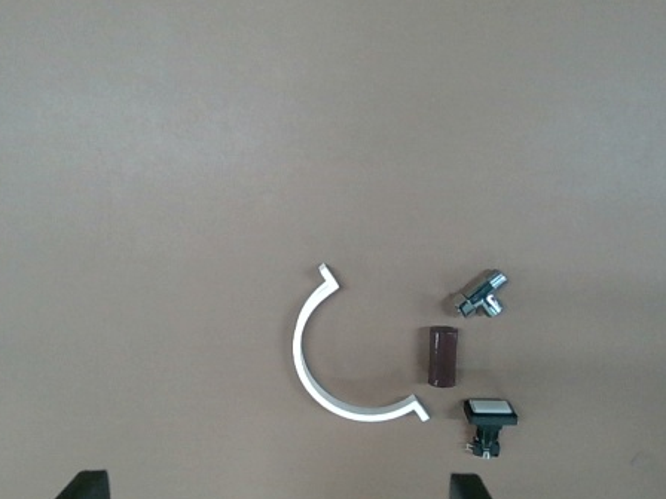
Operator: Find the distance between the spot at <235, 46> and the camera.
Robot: I'd say 59.2 centimeters.
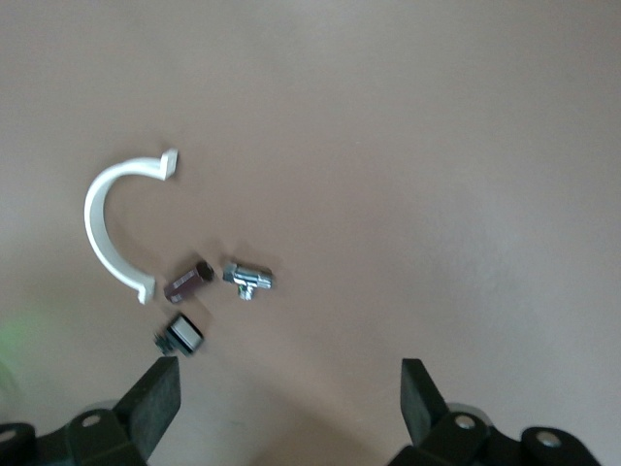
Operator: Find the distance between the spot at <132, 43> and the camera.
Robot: I'd say 38.1 centimeters.
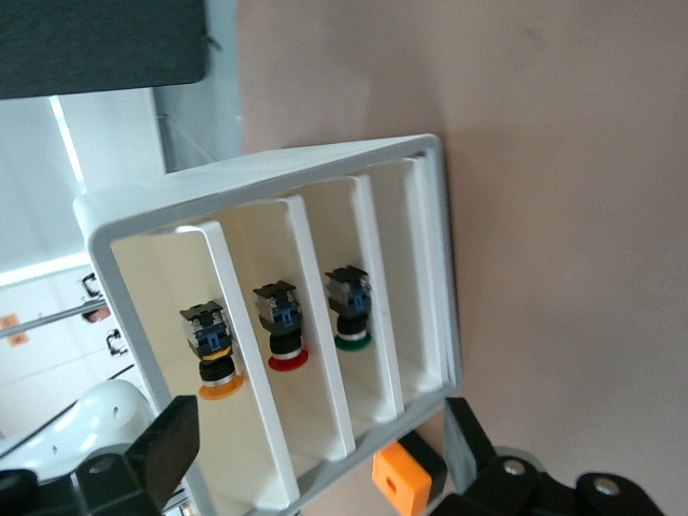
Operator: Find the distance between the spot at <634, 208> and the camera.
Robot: I'd say 26.9 centimeters.
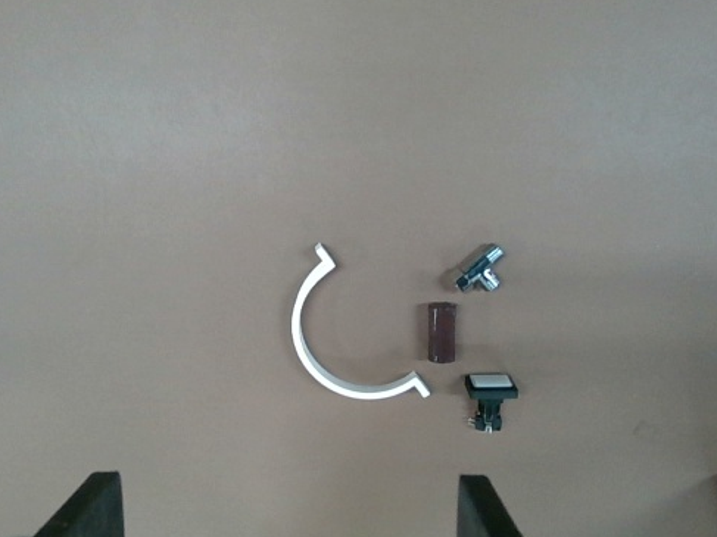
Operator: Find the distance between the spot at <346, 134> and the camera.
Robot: I'd say 59.0 centimeters.
